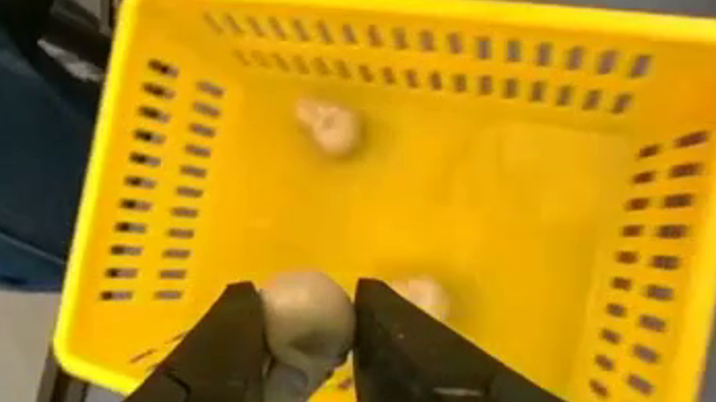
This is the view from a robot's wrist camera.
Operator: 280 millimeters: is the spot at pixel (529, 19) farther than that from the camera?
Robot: no
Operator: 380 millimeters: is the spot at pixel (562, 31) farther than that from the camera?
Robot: no
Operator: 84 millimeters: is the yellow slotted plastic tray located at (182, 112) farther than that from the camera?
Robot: yes
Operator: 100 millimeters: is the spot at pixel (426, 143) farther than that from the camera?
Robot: yes
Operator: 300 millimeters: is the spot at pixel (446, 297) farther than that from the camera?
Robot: no
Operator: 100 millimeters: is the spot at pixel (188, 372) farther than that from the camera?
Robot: no
